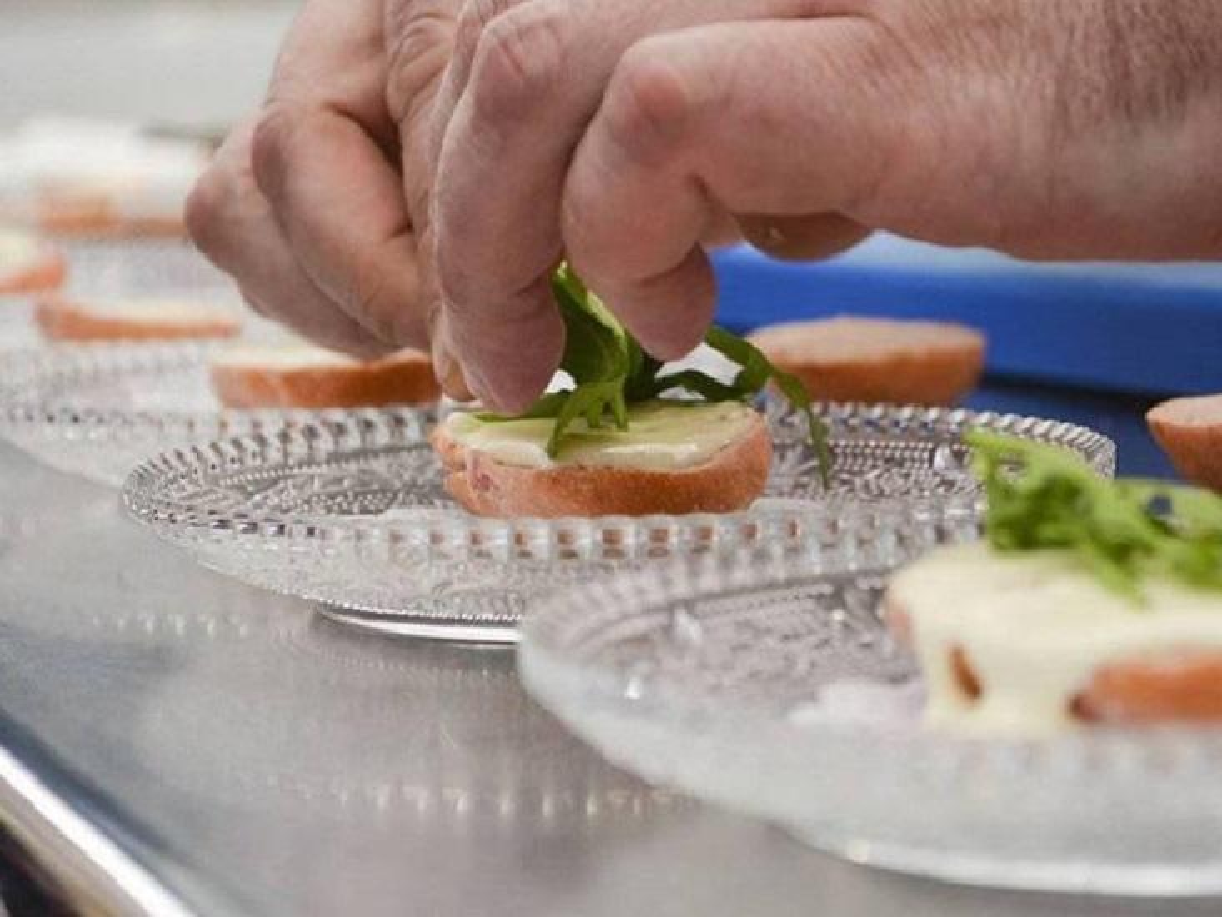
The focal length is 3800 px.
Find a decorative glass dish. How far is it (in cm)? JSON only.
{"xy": [492, 571], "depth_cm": 61.2}
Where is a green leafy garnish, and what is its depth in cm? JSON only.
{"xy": [1201, 546], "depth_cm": 48.6}
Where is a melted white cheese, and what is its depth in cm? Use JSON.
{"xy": [1069, 632], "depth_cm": 47.4}
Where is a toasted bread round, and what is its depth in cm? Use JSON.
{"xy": [1211, 676], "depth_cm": 47.0}
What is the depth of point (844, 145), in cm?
60.3
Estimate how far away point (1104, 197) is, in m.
0.624
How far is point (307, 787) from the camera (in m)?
0.548
